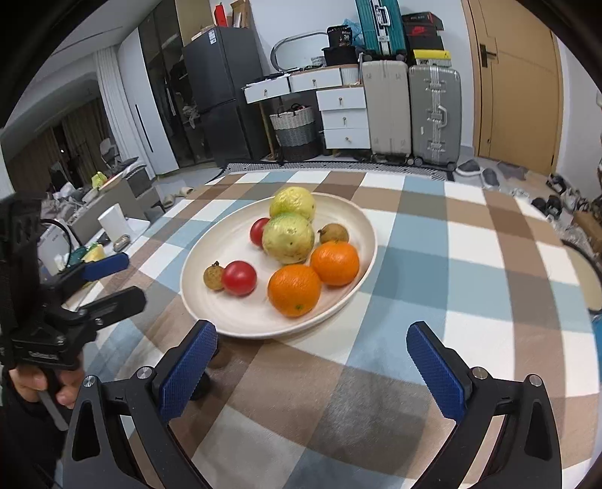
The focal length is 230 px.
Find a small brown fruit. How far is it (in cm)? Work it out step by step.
Position in the image: (212, 277)
Opposite edges: (213, 263), (213, 290)
Apparent span = 290 - 263 = 27 px
Actual span: about 2.7 cm
Depth = focal length * actual span / apparent span = 230 * 2.7 / 27 = 23.0 cm
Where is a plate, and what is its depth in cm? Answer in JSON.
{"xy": [249, 316], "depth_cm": 20.0}
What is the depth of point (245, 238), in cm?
28.9
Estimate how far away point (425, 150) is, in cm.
141.9
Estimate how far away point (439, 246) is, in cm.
22.6
